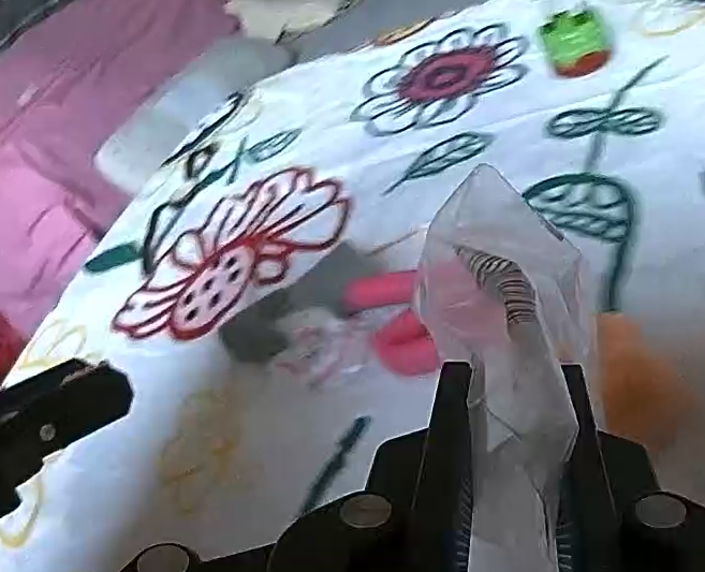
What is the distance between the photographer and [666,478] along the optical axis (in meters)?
0.194

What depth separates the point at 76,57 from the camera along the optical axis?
1836 millimetres

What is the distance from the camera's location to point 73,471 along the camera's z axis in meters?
0.369

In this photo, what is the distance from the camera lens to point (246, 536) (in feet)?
0.888

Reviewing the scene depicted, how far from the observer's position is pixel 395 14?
76.19 inches

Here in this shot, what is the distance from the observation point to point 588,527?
0.256ft

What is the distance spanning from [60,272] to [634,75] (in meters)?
1.432

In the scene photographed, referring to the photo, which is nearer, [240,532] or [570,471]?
[570,471]

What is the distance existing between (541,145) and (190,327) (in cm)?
24.2

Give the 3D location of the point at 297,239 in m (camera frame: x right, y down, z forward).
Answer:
(-0.035, -0.028, 0.418)

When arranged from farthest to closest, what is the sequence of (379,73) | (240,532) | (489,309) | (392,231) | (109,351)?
(379,73) > (109,351) > (392,231) > (240,532) > (489,309)

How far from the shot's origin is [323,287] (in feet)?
1.084

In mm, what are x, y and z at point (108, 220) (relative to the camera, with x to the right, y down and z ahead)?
(-607, -144, 1551)

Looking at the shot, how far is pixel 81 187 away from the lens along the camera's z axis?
4.984ft

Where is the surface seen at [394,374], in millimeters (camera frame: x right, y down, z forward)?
(18, 39, 294)

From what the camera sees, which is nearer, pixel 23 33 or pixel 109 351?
pixel 109 351

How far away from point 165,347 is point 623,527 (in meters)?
0.368

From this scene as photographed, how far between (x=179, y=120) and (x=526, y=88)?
4.573 ft

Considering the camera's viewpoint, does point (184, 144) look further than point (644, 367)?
Yes

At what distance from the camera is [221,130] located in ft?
2.183

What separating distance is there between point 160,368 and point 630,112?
318 millimetres

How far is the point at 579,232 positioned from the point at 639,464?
0.731 ft

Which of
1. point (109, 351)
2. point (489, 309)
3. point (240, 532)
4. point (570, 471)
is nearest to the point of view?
point (570, 471)
